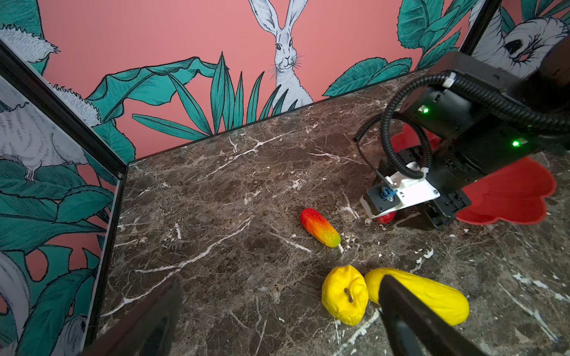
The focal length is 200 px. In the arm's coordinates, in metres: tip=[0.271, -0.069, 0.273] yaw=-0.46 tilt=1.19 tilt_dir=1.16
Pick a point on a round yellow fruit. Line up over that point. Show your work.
Round yellow fruit: at (345, 291)
Going straight down, the gripper lands at: (300, 336)
Error right in the picture: about 0.065 m
Error up in the picture: about 0.039 m
Picture right, in the arm's axes = (cos(yaw), sin(yaw)) = (cos(-0.46), sin(-0.46)) = (0.896, -0.444)
Picture up, in the arm's axes = (-sin(yaw), cos(yaw)) = (0.444, 0.896)
Move = error right * picture right + error up * picture up = 0.065 * (0.896, -0.444) + 0.039 * (0.444, 0.896) = (0.076, 0.006) m
Goal = tip + move = (0.271, -0.069) + (0.076, 0.006) = (0.347, -0.063) m
Length of the move = sqrt(0.076^2 + 0.006^2) = 0.076 m
Lined up to begin with (within 0.02 m)? 0.076 >= 0.02, so no
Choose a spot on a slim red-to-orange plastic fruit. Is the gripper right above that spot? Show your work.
Slim red-to-orange plastic fruit: at (319, 227)
Going straight down, the gripper lands at: (300, 336)
Error right in the picture: about 0.046 m
Error up in the picture: about 0.138 m
Picture right, in the arm's axes = (cos(yaw), sin(yaw)) = (cos(-0.46), sin(-0.46)) = (0.896, -0.444)
Picture up, in the arm's axes = (-sin(yaw), cos(yaw)) = (0.444, 0.896)
Move = error right * picture right + error up * picture up = 0.046 * (0.896, -0.444) + 0.138 * (0.444, 0.896) = (0.102, 0.103) m
Goal = tip + move = (0.271, -0.069) + (0.102, 0.103) = (0.373, 0.034) m
Length of the move = sqrt(0.102^2 + 0.103^2) = 0.145 m
Lined up (within 0.02 m)? 0.145 >= 0.02, so no
